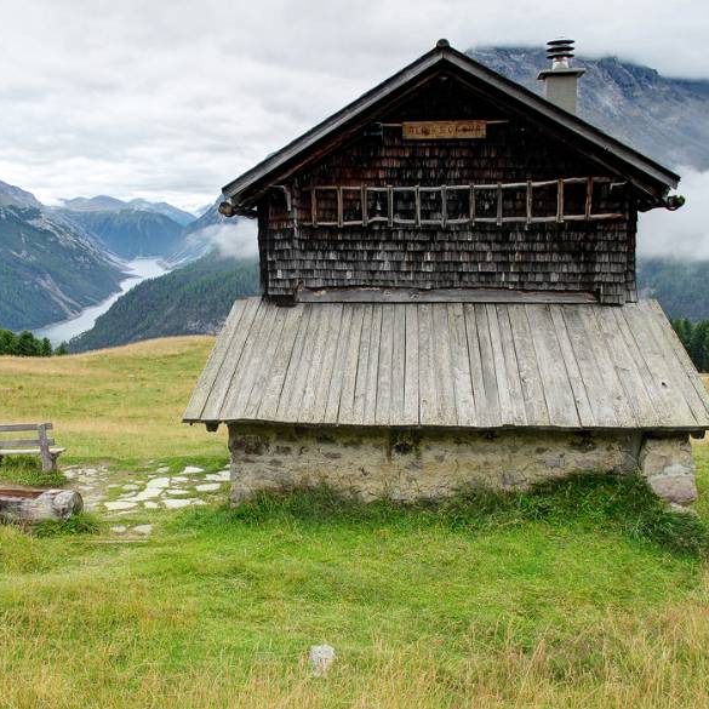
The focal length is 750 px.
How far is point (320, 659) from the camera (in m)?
6.781
